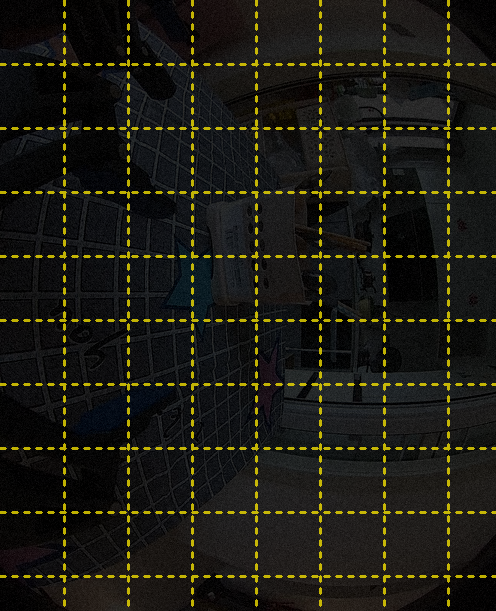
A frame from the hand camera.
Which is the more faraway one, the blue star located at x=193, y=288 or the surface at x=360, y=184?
surface at x=360, y=184
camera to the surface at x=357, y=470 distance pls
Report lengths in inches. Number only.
17.8
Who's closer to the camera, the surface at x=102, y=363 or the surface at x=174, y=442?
surface at x=102, y=363
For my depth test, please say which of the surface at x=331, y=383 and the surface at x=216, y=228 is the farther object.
surface at x=331, y=383
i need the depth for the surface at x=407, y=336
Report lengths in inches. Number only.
77.2
